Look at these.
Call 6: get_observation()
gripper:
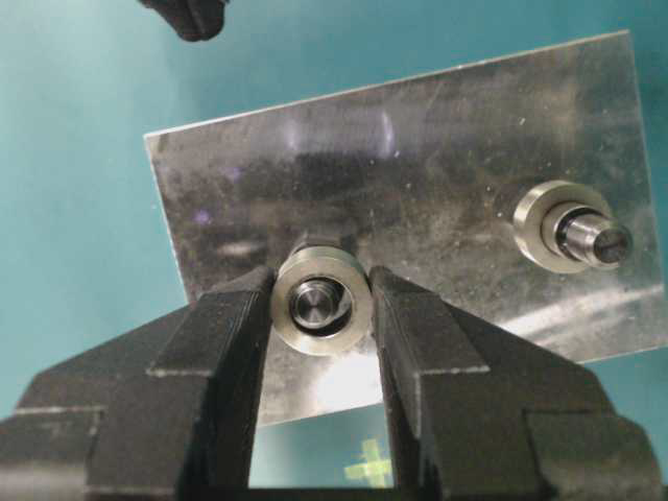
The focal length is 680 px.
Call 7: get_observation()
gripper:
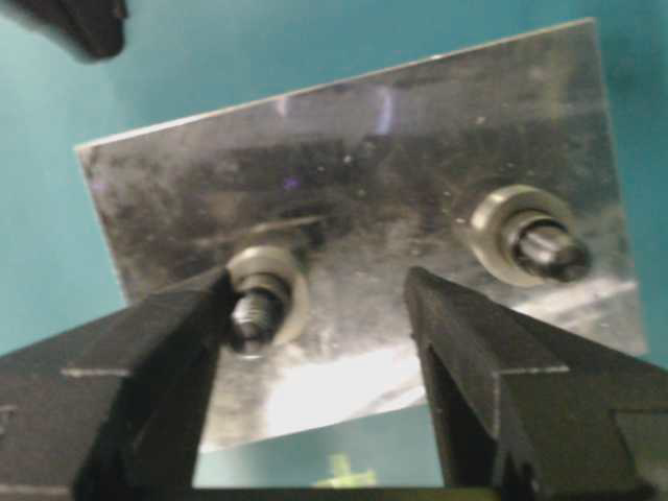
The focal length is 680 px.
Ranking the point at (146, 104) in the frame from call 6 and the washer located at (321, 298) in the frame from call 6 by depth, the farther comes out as the point at (146, 104) in the frame from call 6.
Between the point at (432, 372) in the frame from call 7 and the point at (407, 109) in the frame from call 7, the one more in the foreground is the point at (432, 372) in the frame from call 7.
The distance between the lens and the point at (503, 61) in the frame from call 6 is 20.2 centimetres.
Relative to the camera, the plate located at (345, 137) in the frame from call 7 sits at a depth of 19.1 centimetres.
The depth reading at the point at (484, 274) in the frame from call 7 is 20.0 centimetres.
